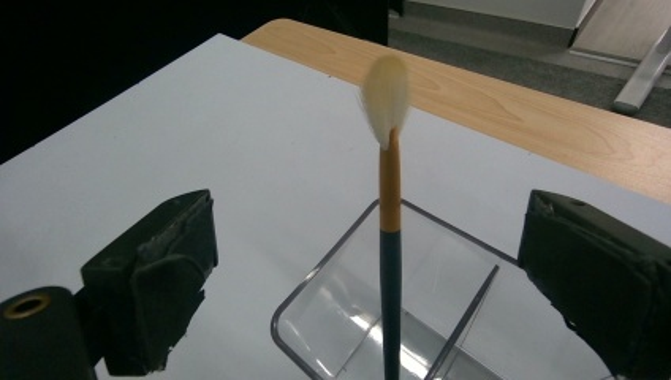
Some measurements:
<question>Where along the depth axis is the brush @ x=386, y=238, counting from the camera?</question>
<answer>roughly 11.6 centimeters</answer>
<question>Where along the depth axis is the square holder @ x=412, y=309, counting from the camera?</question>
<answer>roughly 19.4 centimeters</answer>
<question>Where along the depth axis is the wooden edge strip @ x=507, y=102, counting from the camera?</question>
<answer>roughly 31.8 centimeters</answer>
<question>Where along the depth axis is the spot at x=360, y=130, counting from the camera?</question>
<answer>roughly 29.4 centimeters</answer>
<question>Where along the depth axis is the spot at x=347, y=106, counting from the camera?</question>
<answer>roughly 31.6 centimeters</answer>
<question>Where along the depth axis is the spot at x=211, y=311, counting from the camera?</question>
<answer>roughly 21.2 centimeters</answer>
